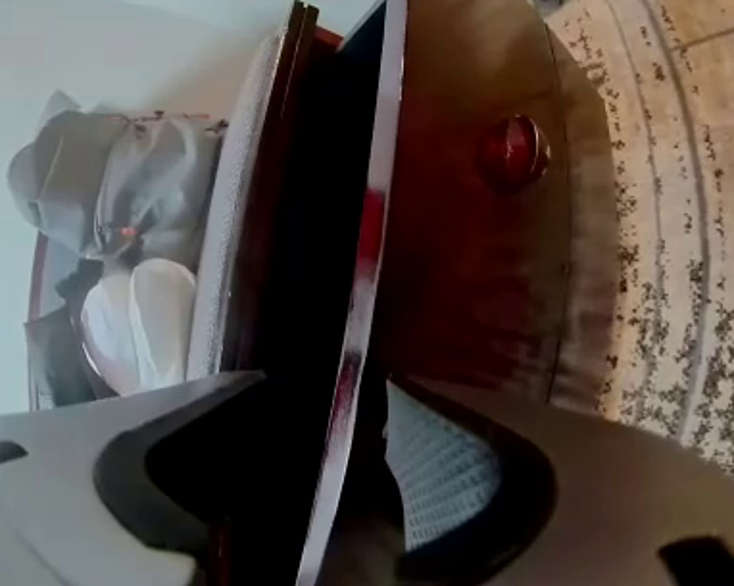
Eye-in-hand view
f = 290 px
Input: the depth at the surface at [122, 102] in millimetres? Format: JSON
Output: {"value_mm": 497}
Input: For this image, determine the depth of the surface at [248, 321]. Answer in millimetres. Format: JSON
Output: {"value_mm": 210}
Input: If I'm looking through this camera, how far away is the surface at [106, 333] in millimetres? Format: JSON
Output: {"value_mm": 258}
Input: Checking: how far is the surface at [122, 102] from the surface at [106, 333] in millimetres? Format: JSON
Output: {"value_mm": 698}
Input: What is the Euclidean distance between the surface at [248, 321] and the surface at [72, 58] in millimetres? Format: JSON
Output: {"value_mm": 965}
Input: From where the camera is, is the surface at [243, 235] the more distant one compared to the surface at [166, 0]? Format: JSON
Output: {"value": false}
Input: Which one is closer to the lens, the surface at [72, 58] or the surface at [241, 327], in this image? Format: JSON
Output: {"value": "surface at [241, 327]"}
